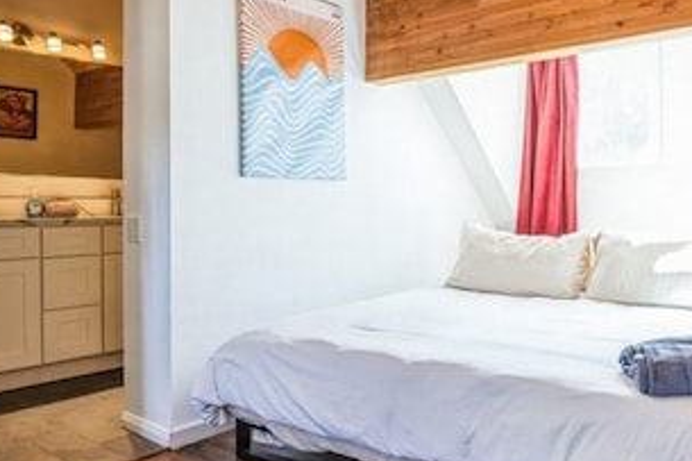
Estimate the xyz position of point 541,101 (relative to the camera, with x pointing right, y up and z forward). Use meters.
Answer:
(1.34, 0.88, 3.95)

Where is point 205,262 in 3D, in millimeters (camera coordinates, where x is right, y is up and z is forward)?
(-576, -134, 2877)

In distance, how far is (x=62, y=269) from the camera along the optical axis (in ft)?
12.6

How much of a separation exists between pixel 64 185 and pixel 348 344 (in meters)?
2.86

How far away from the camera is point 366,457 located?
6.93ft

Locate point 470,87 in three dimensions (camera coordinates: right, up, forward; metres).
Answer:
(0.83, 0.93, 3.86)

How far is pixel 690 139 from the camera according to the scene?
3398 mm

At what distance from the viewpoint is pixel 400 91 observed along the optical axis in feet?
12.3

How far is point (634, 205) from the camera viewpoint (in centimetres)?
363

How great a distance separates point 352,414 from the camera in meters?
2.07

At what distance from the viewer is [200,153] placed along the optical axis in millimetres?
2846

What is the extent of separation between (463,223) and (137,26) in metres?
2.14

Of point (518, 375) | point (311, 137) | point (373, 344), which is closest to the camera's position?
point (518, 375)

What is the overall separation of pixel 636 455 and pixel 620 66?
3.02 meters

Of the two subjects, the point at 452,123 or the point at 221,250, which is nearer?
the point at 221,250

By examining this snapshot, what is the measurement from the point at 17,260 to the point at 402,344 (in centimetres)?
244

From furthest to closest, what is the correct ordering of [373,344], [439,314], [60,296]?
[60,296]
[439,314]
[373,344]

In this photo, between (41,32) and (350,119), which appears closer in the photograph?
(350,119)

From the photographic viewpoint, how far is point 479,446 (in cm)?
174

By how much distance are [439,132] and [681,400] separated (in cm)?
283

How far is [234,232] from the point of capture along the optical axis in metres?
2.98

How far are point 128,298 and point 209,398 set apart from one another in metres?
0.73

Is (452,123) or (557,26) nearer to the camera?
(557,26)
